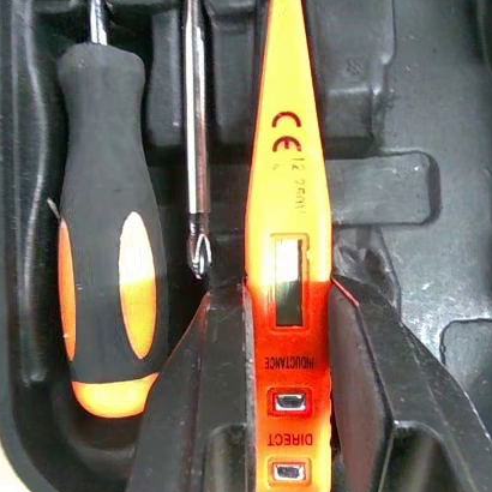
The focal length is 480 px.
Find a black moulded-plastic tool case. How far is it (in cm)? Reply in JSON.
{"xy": [477, 97], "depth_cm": 11.7}
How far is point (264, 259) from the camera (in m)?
0.092
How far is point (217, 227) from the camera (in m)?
0.111
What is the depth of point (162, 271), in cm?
10.4
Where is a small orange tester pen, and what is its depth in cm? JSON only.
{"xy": [289, 207], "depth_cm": 9.2}
